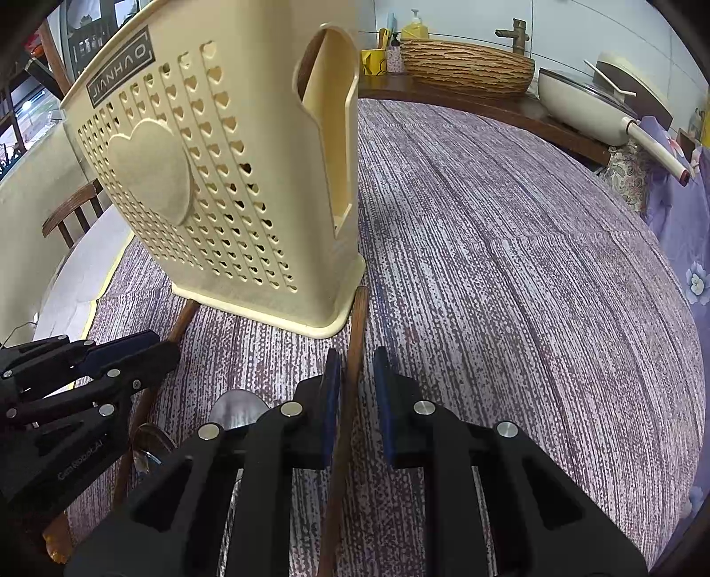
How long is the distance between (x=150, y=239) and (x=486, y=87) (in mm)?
701

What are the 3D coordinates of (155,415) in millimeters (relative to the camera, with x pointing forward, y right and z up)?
(110, -113, -72)

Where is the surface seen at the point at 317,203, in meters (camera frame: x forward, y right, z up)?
(0.085, -0.012, 0.027)

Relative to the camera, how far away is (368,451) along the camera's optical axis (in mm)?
102

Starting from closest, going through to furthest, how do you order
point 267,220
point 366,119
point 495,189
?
point 267,220 < point 495,189 < point 366,119

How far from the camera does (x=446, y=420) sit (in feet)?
0.23

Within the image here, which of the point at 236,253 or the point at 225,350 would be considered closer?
the point at 236,253

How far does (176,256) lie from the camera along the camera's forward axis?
0.424 feet

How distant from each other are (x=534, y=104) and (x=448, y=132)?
1.690 ft

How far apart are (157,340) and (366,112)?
16.70 inches

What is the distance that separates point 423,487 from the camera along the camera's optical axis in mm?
90

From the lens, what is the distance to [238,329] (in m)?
0.14

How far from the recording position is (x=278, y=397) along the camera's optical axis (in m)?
0.12

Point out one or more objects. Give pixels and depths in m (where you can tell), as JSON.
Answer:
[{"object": "white pan", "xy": [590, 107]}, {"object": "woven basket", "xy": [466, 67], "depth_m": 0.427}]

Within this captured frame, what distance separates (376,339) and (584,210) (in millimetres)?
261

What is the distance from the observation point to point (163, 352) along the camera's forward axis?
0.382ft

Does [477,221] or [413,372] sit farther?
[477,221]

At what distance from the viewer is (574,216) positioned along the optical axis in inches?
7.62
